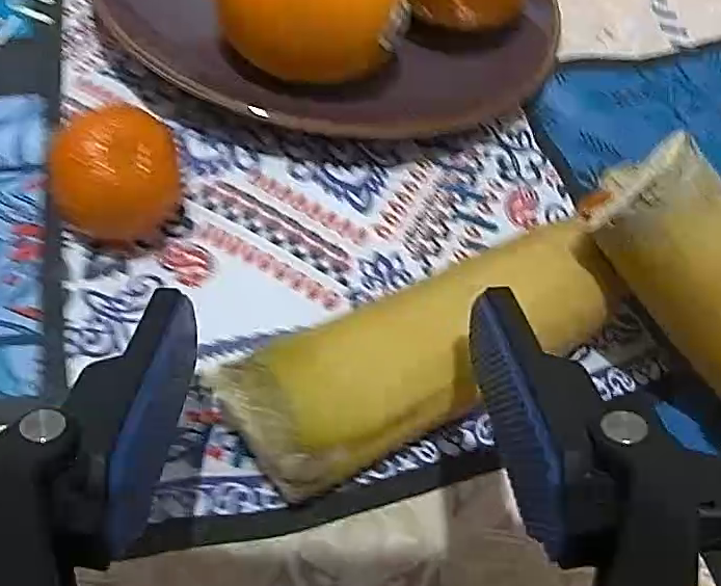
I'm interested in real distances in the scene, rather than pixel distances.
Q: Compute the norm of the vector from point 339,48 to point 251,395. A rough figure will do. Reply in plain English.
A: The distance is about 11 cm.
Q: Tell me which of point 559,185 and point 335,2 is more distant from the lens. Reply in plain English.
A: Point 559,185 is further.
Q: What is the depth value of point 151,167? A rough figure will do. Reply in plain English.
A: About 16 cm.
Q: How far away from the viewer does point 339,48 sit? A rough figure will do. Reply in plain English.
A: Point 339,48 sits about 18 cm away.
Q: For this image, determine the depth of point 439,569. A rough figure will do. Reply in plain English.
A: 14 cm.
Q: Camera-to-point 422,14 range? A rough figure will do. Reply in plain English.
A: Approximately 22 cm.
Q: does the camera sit more than 24 cm from point 251,395
Reply YES or NO.
A: NO
